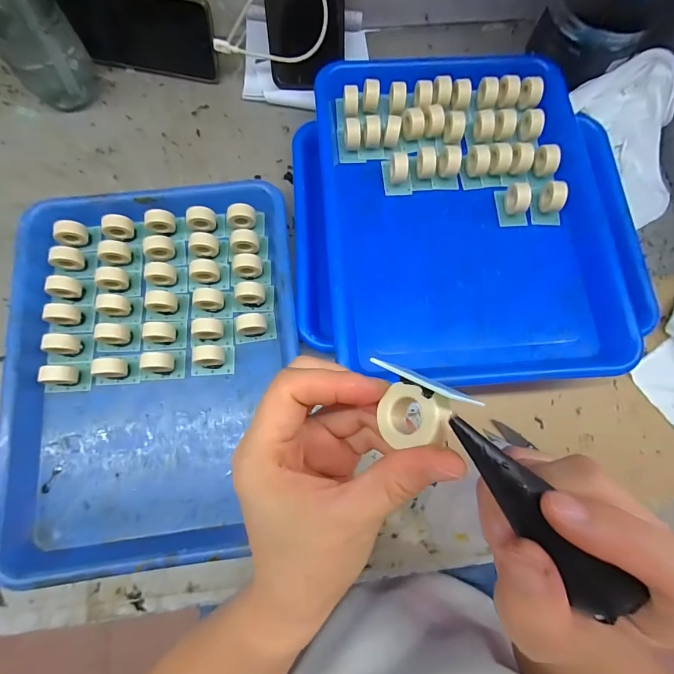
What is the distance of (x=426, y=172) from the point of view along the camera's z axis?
358 millimetres

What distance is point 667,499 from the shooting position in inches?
13.25

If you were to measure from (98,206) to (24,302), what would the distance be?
10.9 cm

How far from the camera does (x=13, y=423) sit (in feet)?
1.014

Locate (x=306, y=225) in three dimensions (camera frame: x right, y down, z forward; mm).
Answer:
(-29, -107, 363)

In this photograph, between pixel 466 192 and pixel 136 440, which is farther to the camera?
pixel 466 192

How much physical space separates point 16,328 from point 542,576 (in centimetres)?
40.8

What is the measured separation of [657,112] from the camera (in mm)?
409

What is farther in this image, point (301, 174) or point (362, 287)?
point (301, 174)

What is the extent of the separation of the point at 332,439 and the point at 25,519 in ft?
0.962

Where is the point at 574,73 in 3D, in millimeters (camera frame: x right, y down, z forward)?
(262, -291, 416)

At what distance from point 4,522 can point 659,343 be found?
59.0 cm

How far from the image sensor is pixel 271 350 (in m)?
0.355

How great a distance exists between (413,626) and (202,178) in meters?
0.442

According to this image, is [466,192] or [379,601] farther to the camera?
[466,192]

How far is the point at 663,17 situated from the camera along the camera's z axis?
1.277ft

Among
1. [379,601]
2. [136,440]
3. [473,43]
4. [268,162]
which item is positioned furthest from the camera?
[473,43]

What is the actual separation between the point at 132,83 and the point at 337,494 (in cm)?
50.9

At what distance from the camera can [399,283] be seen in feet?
1.139

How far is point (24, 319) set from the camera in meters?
0.333

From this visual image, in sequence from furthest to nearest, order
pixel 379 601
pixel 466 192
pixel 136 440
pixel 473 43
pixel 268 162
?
pixel 473 43 > pixel 268 162 > pixel 466 192 > pixel 136 440 > pixel 379 601

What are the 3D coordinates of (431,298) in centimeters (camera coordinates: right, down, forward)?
(8.6, -3.5, 34.5)

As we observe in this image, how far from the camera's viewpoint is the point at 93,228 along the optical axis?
0.374 m
